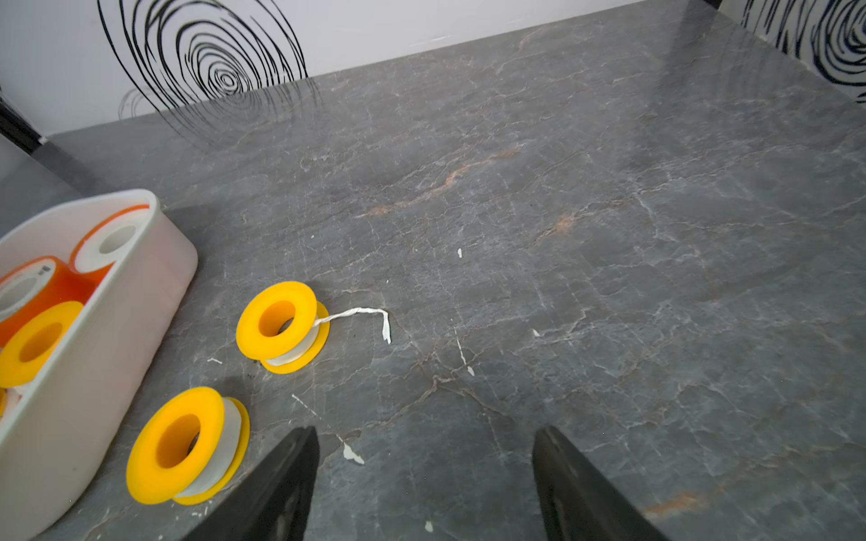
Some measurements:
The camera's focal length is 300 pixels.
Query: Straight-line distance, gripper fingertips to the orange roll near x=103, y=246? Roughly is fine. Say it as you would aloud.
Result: three hundred twenty-four millimetres
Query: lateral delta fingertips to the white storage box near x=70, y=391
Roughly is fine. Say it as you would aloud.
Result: left: two hundred fifteen millimetres
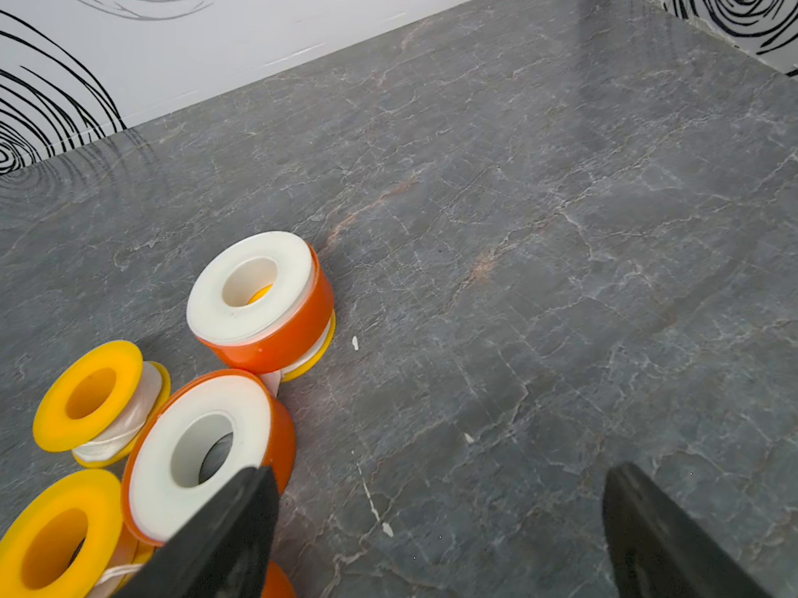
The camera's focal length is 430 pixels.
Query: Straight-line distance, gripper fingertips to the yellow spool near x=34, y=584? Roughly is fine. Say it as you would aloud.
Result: two hundred six millimetres
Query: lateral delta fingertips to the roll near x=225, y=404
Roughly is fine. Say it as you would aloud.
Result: left: one hundred six millimetres
